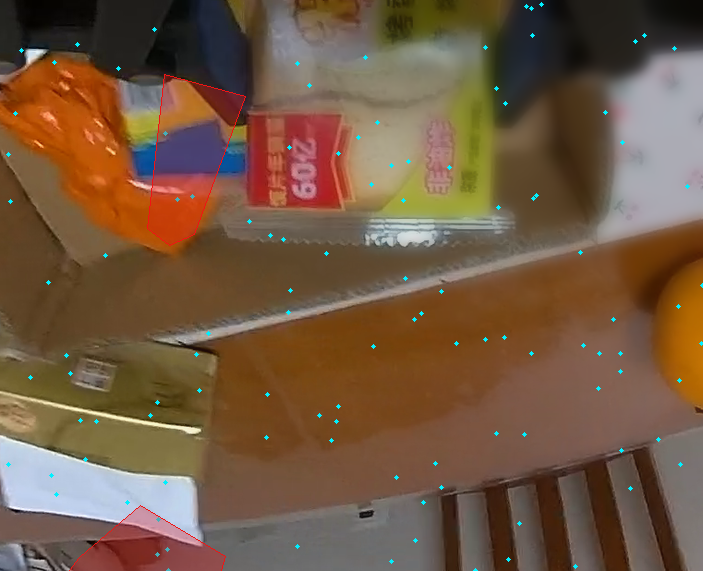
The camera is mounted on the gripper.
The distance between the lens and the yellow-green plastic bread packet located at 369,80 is 5.5 inches.
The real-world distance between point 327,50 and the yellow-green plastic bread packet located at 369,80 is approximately 0.4 inches.
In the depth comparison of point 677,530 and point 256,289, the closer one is point 256,289.
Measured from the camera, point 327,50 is 5.4 inches away.
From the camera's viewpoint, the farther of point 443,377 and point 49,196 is point 443,377.
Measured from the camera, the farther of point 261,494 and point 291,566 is point 291,566.
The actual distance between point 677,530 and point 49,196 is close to 40.8 inches.
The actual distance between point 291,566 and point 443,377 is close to 36.2 inches.
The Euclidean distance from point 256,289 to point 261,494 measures 10.0 inches.
